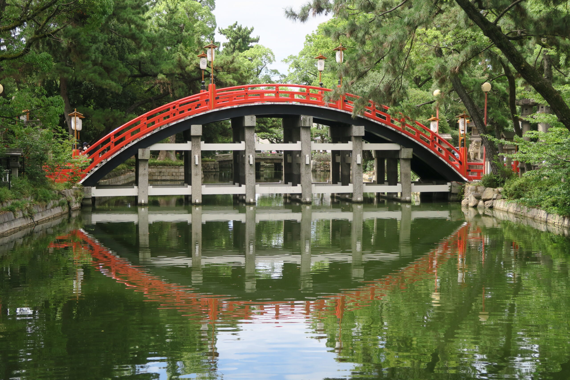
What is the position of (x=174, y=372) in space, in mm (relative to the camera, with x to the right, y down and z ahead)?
(-1105, 1820, 5801)

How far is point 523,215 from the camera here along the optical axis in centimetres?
1917

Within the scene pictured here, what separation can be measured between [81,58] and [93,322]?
24054 mm

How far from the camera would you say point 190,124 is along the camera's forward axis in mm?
23188

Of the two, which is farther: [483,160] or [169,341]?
[483,160]

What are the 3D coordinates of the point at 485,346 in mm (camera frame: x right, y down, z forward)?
(2234, 1749, 6477)

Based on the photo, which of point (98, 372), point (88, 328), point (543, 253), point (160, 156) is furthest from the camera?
point (160, 156)

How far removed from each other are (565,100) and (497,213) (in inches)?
214

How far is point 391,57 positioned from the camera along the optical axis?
49.1ft

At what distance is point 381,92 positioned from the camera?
645 inches

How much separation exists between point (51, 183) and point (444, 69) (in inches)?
523

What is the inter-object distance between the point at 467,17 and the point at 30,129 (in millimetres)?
13186

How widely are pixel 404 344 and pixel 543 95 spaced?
24.7ft

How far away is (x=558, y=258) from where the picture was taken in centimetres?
1166

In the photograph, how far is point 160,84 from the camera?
34.9 meters

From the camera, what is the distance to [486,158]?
25.0 meters

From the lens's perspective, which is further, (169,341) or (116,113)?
(116,113)

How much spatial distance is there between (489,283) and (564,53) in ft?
29.5

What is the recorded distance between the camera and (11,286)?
9.29m

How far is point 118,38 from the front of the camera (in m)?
32.4

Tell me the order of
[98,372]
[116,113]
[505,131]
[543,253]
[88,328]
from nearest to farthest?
[98,372]
[88,328]
[543,253]
[505,131]
[116,113]

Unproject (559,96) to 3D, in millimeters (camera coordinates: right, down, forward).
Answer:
(5569, -1893, 11781)

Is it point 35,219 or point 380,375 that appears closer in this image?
point 380,375
